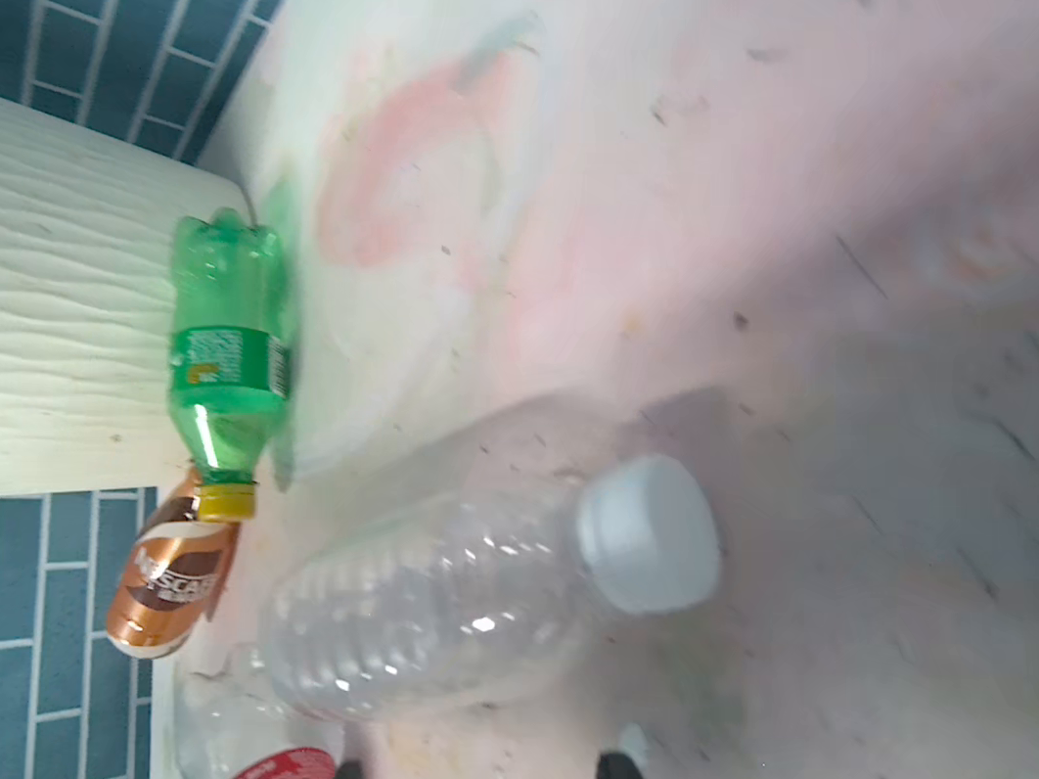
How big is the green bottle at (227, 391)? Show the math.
Physical size: about 16.3 cm
Endpoints: (225, 521), (232, 211)
Size in pixels = sqrt((232 - 225)^2 + (521 - 211)^2) = 310 px
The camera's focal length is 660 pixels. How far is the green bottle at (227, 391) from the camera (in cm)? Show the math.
Depth = focal length * physical size / size in pixels = 660 * 16.3 / 310 = 34.7 cm
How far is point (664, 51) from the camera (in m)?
0.183
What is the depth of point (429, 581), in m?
0.178
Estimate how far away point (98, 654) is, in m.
0.634
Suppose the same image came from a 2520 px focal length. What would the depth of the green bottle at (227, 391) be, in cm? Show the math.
Depth = focal length * physical size / size in pixels = 2520 * 16.3 / 310 = 132.5 cm
